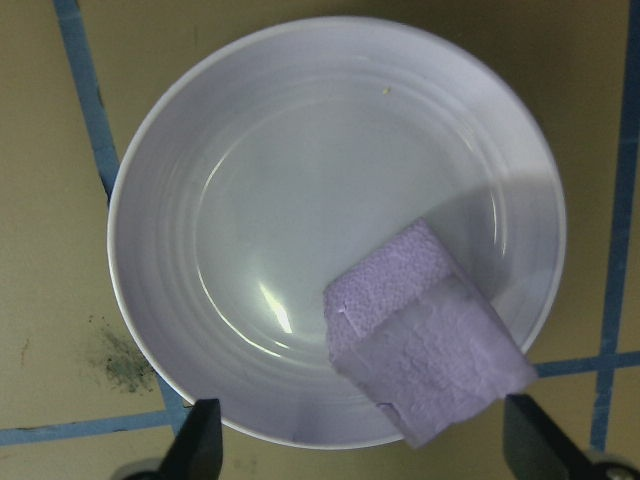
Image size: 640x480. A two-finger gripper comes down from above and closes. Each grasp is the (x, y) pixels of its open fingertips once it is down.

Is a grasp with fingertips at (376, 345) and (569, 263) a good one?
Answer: No

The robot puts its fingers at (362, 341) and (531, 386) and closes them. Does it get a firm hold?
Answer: No

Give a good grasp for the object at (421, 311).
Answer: [[337, 381], [500, 274]]

